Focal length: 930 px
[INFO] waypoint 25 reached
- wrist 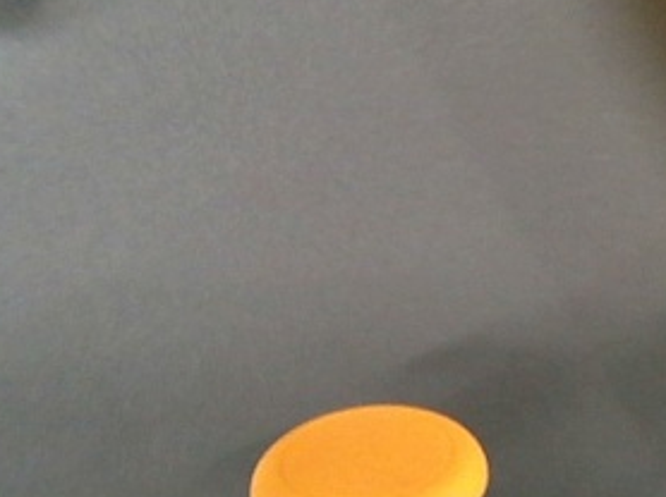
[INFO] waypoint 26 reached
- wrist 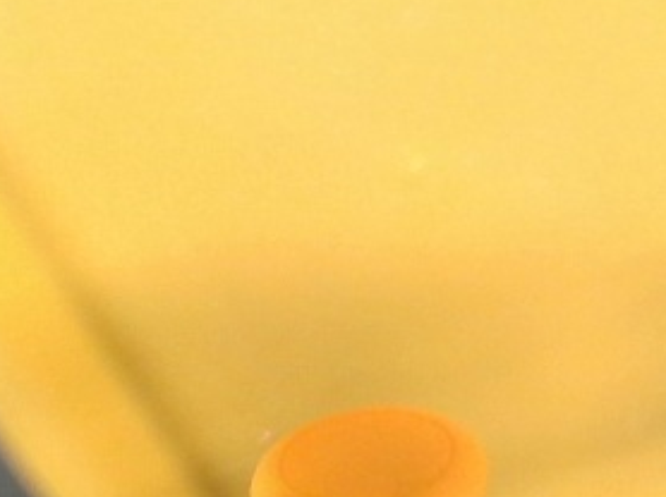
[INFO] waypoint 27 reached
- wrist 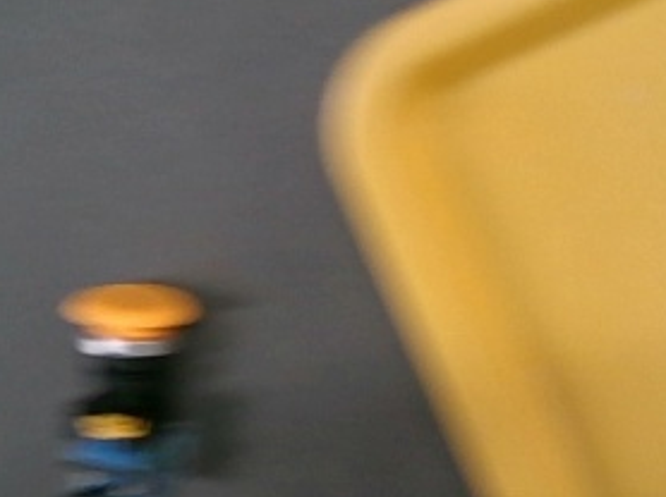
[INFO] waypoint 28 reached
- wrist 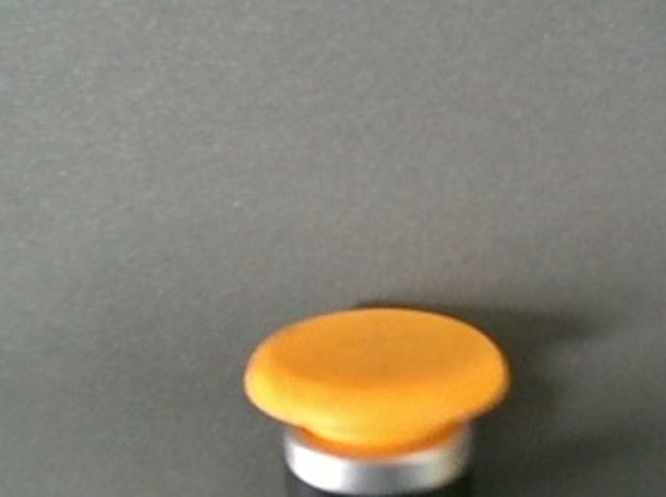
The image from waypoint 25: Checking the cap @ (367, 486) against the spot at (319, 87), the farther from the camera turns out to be the spot at (319, 87).
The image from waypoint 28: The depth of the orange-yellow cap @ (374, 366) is 137 millimeters.
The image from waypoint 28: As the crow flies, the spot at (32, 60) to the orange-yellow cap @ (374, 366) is 81 millimeters.
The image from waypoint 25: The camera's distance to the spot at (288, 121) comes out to 191 millimeters.
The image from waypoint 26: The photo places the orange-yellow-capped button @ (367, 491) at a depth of 149 millimeters.
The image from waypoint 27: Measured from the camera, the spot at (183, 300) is 354 millimeters away.
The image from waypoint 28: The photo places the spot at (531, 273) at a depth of 153 millimeters.
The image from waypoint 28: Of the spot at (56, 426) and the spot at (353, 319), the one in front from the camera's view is the spot at (353, 319).
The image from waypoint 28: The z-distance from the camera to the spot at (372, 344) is 144 millimeters.
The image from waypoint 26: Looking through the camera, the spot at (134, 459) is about 275 millimeters away.
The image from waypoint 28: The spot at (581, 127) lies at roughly 145 millimeters from the camera.
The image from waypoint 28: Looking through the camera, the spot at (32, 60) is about 166 millimeters away.
